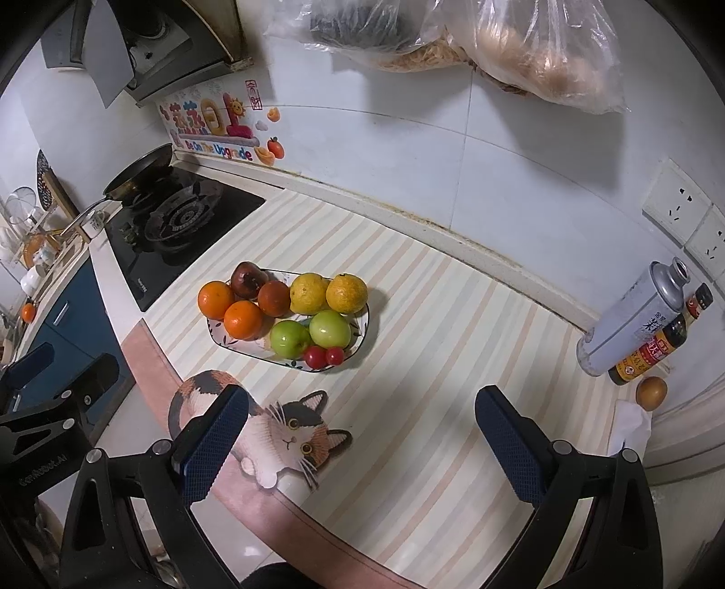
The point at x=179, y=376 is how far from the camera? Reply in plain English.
The point at x=179, y=376 sits about 403 mm away.

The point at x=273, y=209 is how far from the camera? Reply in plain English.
The point at x=273, y=209 sits about 617 mm away.

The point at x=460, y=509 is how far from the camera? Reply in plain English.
The point at x=460, y=509 sits about 276 mm away.

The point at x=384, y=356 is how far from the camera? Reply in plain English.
The point at x=384, y=356 sits about 405 mm away.

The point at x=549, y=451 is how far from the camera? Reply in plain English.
The point at x=549, y=451 sits about 63 mm away.

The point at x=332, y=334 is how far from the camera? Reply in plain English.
The point at x=332, y=334 sits about 371 mm away.

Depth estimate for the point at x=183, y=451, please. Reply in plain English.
Around 65 mm.

